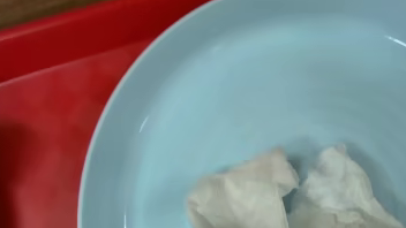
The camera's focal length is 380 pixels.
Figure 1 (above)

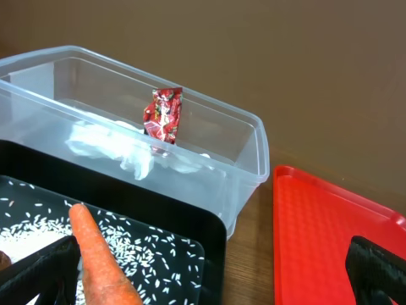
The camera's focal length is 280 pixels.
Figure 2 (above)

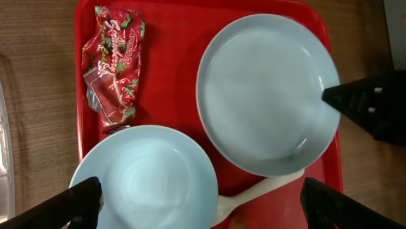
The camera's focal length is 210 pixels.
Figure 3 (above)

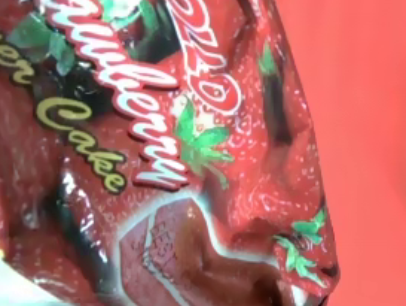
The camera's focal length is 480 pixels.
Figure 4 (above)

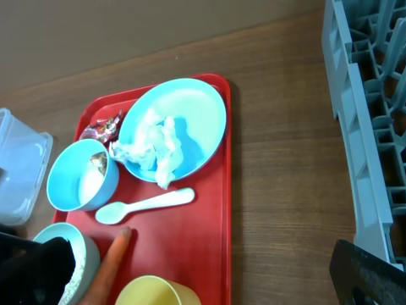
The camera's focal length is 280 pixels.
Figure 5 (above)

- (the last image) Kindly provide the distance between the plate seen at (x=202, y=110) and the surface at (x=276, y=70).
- 13cm.
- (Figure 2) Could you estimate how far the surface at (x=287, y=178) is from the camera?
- 51cm.
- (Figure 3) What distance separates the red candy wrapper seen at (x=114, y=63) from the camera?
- 20cm.
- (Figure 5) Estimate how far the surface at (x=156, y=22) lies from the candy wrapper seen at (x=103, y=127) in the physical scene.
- 21cm.
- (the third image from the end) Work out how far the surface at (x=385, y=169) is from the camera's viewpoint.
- 31cm.
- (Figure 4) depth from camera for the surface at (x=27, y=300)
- 25cm.
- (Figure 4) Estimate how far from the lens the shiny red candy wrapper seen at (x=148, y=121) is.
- 9cm.
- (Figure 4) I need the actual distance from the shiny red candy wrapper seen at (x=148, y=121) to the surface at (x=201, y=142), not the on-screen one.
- 1cm.
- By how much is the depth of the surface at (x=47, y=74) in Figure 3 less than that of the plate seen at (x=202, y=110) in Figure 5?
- 24cm.
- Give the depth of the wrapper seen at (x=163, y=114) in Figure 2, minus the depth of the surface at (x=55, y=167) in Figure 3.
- 22cm.
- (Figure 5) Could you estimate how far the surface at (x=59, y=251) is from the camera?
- 9cm.
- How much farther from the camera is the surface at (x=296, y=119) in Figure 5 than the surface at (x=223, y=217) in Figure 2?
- 7cm.
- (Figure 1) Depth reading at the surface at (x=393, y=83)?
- 16cm.
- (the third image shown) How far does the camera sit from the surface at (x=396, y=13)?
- 32cm.
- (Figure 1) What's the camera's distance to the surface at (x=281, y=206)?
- 12cm.
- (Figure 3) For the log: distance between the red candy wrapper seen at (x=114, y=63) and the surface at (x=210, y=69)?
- 10cm.
